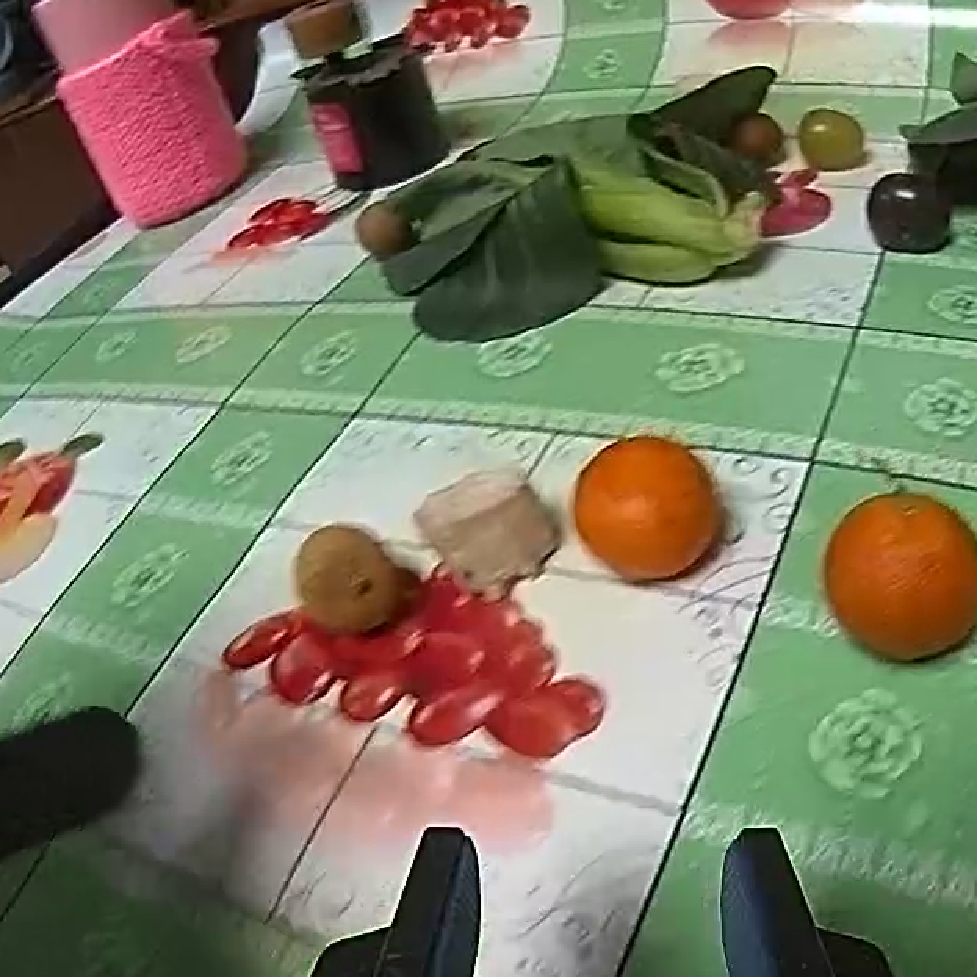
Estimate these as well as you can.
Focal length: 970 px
- Looking from the camera, where would a wedge on the orange located at [902, 573] stop it from drifting sideways into the round brown fruit located at [354, 587], left or right?
- Left.
- Suppose the round brown fruit located at [354, 587] is moved to where the orange located at [902, 573] now sits. Which way does it go in the image, right or left?
- Right.
